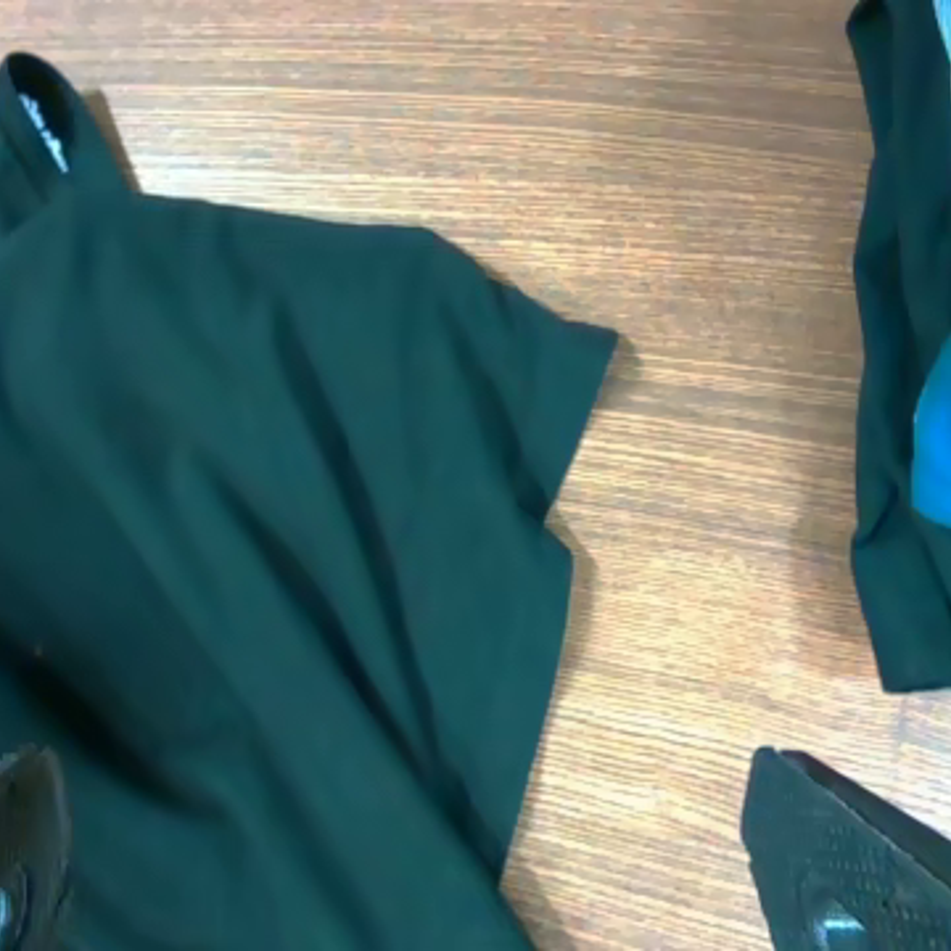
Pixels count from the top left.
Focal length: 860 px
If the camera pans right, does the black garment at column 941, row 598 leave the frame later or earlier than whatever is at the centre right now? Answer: later
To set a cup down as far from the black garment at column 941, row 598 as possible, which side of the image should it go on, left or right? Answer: left
